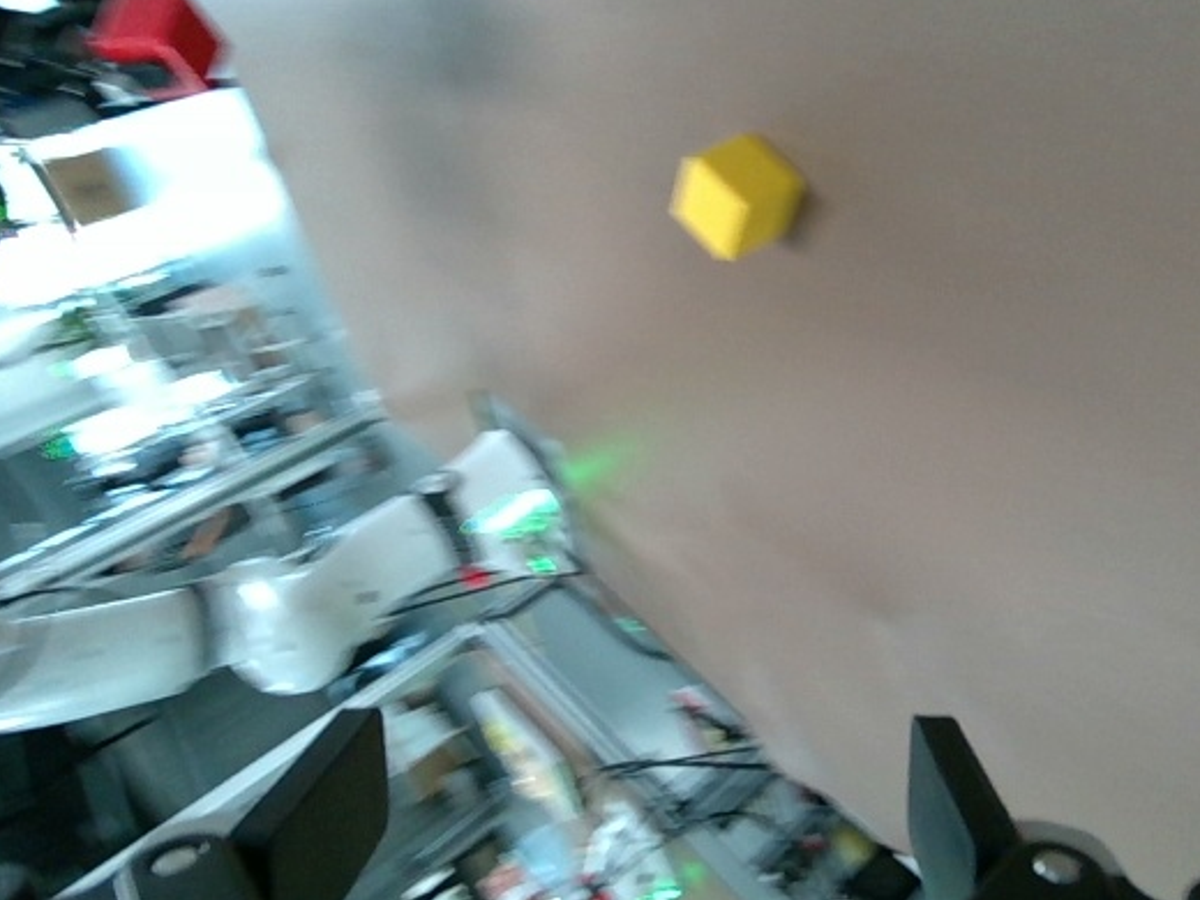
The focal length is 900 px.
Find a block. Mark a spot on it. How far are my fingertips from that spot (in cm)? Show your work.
Where the fingertips would meet: at (657, 735), depth ≈ 16.4 cm
Block: at (739, 192), depth ≈ 52.5 cm
Forward = object depth - fingertip depth = 52.5 - 16.4 = 36.1 cm
Right of the fingertips ≈ 2.4 cm
Down from the fingertips ≈ -18.7 cm
Straight-line distance = √(forward² + right² + down²) = √(36.1² + 2.4² + (-18.7)²) = 40.7 cm
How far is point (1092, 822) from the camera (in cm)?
61.9
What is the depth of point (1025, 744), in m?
0.636
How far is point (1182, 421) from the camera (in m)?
0.421
